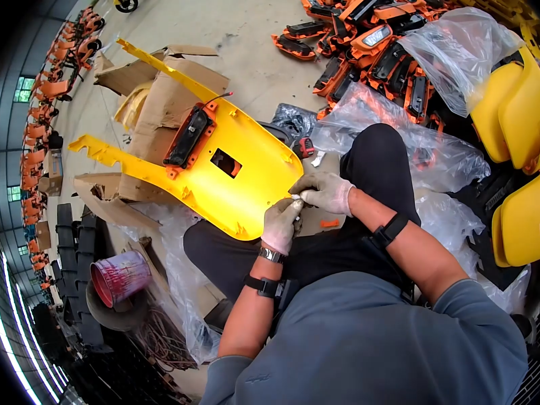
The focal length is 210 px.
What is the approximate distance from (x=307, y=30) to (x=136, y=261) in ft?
5.206

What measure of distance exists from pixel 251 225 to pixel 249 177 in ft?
0.441

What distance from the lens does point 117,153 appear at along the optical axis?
0.466 meters

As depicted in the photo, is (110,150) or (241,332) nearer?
(241,332)

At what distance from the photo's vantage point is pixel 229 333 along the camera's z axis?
33.0 cm

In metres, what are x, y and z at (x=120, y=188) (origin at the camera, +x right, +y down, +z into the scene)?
(-0.482, -0.047, 0.538)

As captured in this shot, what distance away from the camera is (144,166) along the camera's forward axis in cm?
54.0

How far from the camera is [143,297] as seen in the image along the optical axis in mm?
1176

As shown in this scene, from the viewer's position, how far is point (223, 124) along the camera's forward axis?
0.575m

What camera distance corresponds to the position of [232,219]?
0.575m

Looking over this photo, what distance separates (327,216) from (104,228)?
1862mm

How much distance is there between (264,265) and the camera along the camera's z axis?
38.6 centimetres

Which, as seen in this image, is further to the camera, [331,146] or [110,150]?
[331,146]

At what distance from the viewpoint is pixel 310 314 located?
0.273m

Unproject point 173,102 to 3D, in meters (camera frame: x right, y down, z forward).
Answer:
(-0.309, -0.317, 0.553)

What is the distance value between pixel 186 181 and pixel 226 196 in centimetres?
14.6

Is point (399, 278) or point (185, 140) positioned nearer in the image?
point (399, 278)

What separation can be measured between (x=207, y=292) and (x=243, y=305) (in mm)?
902

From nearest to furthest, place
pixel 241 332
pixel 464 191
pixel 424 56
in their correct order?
pixel 241 332
pixel 424 56
pixel 464 191

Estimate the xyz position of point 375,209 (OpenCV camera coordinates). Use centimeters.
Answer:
(18.6, 1.1, 33.2)

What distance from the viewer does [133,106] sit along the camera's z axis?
84.9 centimetres

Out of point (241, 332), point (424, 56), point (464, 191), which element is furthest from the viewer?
point (464, 191)

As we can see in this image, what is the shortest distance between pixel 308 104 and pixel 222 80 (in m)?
0.396
